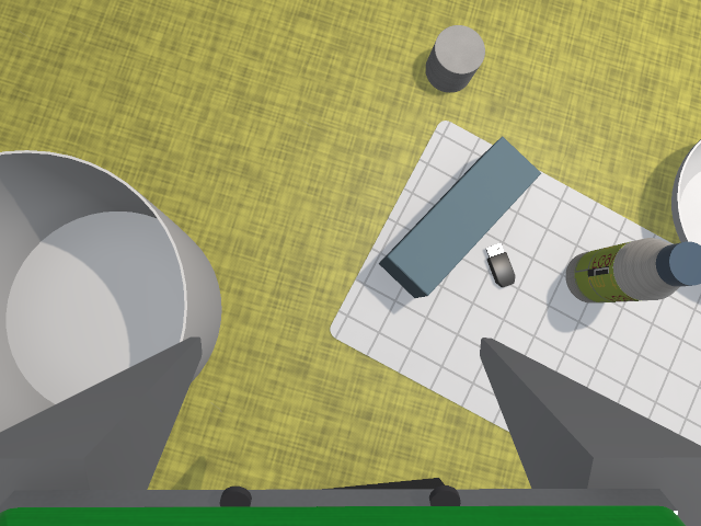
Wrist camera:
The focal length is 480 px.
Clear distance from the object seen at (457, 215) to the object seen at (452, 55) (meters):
0.07
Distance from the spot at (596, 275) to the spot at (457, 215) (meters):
0.13
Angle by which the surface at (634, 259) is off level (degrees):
66
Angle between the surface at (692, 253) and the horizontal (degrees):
0
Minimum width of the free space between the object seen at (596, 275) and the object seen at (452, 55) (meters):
0.19
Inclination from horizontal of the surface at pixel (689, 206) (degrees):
0
